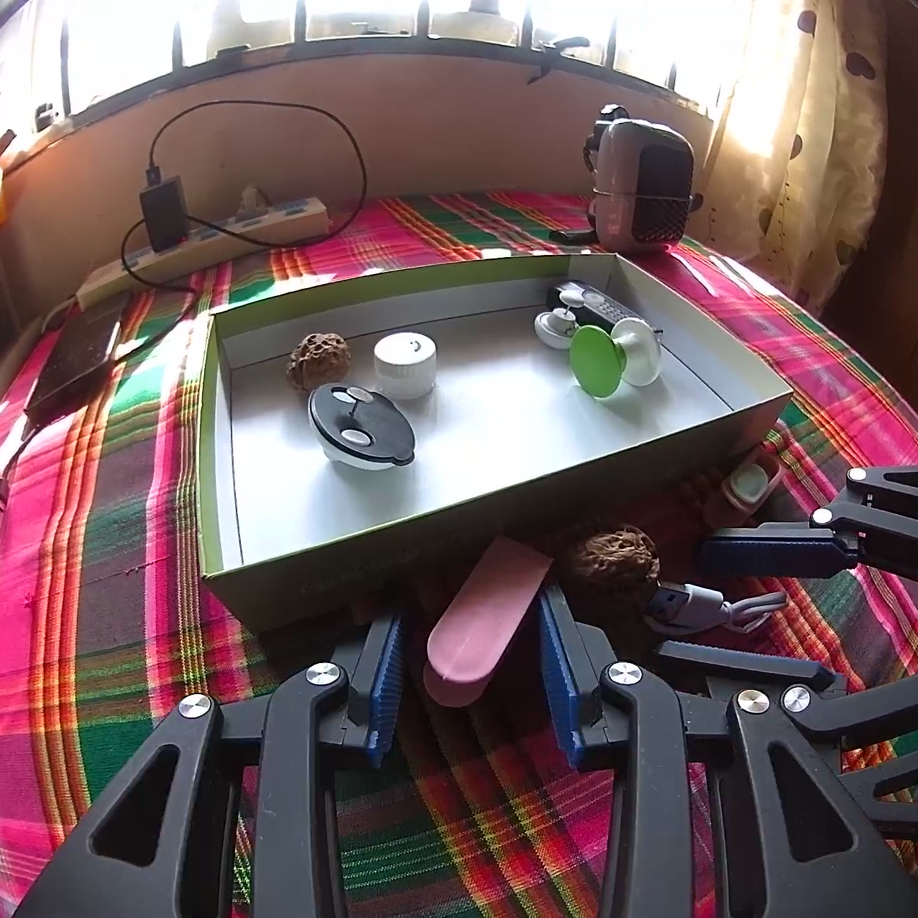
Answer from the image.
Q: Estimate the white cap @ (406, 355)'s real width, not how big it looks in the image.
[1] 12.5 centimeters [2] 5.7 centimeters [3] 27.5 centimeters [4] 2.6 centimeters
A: [4]
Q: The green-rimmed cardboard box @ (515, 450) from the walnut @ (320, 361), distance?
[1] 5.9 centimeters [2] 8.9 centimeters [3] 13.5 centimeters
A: [2]
